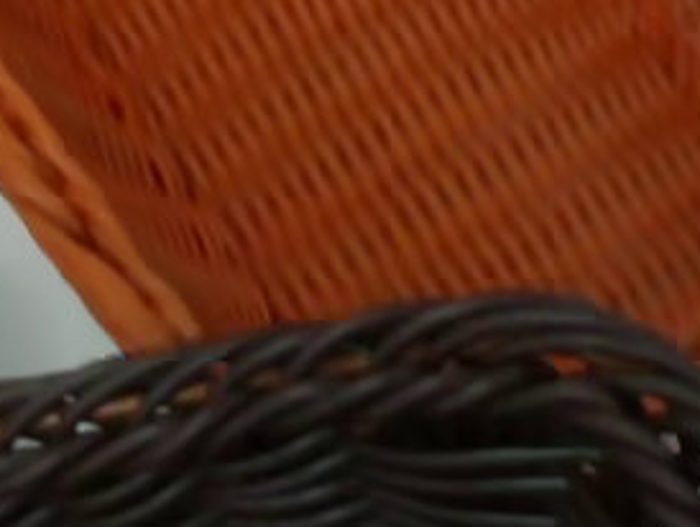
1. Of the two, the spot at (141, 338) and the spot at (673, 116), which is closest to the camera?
the spot at (141, 338)
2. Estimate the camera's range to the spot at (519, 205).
37.6 cm
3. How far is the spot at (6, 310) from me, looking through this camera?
37.7 cm
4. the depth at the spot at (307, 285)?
36.9 cm
